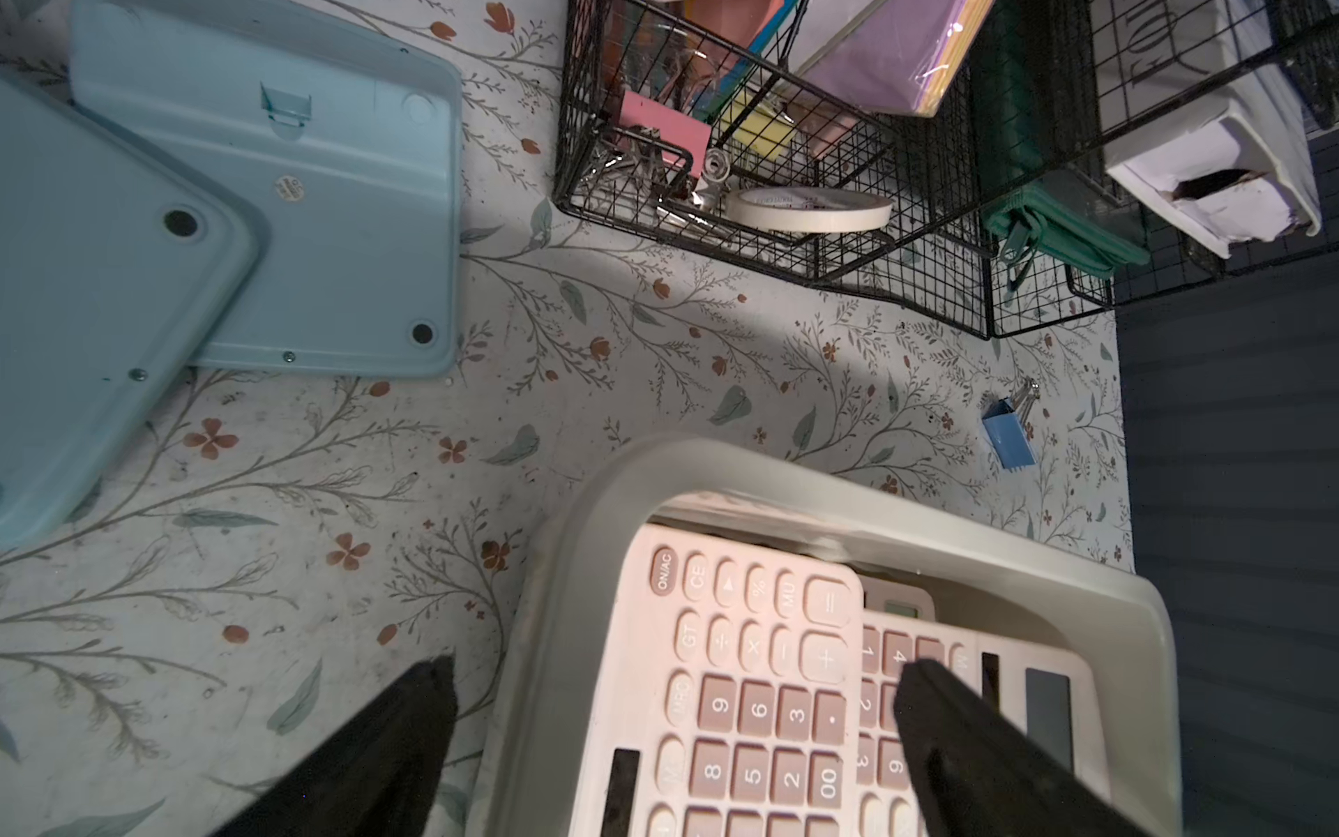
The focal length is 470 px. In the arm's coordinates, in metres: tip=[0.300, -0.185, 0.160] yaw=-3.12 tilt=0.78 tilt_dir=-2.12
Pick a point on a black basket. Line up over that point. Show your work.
Black basket: at (724, 245)
Spot straight below the gripper: (522, 581)
Error right in the image ≈ 0.113 m
Error up in the image ≈ 0.183 m
Image right, in the arm's axes = (cos(yaw), sin(yaw)) = (cos(-3.12), sin(-3.12)) = (-1.000, -0.022)
Image up, in the arm's axes = (-sin(yaw), cos(yaw)) = (0.022, -1.000)
Move = error right · image right + error up · image up = 0.113 · (-1.000, -0.022) + 0.183 · (0.022, -1.000) = (-0.109, -0.185) m
New position = tip + move = (0.300, -0.185) + (-0.109, -0.185) = (0.191, -0.370) m
Length of the move = √((-0.109)² + (-0.185)²) = 0.215 m
Lined up to begin with (within 0.02 m)? 0.215 ≥ 0.02, so no
